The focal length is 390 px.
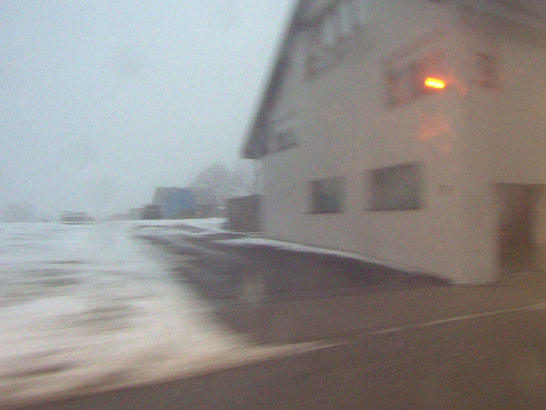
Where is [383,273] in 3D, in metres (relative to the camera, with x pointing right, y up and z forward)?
(2.57, -1.53, 8.89)

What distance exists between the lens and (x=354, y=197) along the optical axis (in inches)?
454

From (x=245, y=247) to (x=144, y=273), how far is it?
5.74 meters

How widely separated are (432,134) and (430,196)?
1.37 m

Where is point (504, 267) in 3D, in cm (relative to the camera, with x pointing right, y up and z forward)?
(573, -147, 929)

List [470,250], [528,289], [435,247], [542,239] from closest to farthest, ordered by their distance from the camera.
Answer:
1. [528,289]
2. [470,250]
3. [435,247]
4. [542,239]

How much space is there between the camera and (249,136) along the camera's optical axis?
17.8m

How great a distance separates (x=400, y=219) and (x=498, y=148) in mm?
2710

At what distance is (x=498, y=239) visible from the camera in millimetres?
9247

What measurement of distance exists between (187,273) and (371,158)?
19.0 ft

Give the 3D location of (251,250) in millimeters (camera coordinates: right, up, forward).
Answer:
(-687, -1423, 12572)

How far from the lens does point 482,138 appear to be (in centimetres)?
834

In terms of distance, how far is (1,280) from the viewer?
20.4 feet

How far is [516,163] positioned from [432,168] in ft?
7.02

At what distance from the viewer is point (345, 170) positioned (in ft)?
38.9

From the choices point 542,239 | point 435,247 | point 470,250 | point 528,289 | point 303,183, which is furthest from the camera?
point 303,183

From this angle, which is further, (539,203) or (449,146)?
(539,203)

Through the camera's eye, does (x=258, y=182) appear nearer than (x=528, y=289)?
No

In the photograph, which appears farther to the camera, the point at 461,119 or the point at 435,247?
the point at 435,247

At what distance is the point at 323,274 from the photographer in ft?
28.5

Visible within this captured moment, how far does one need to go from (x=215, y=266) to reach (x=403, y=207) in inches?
194

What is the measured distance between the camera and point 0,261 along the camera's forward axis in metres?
8.29

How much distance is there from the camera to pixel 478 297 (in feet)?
23.0
